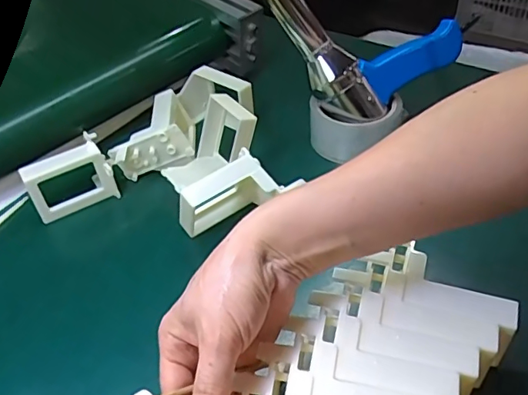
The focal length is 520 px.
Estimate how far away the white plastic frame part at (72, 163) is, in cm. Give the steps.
Edge pixels: (29, 196), (107, 161)
Actual size ≈ 8.1 cm
Apparent size = √((107 − 29)² + (196 − 161)²) = 85 px
Distance = focal length × actual size ÷ apparent size = 520 × 8.1 ÷ 85 = 49.6 cm
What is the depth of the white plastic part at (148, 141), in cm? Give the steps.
Edge pixels: (184, 109), (126, 177)
Actual size ≈ 9.6 cm
Apparent size = √((184 − 126)² + (177 − 109)²) = 89 px
Distance = focal length × actual size ÷ apparent size = 520 × 9.6 ÷ 89 = 56.1 cm
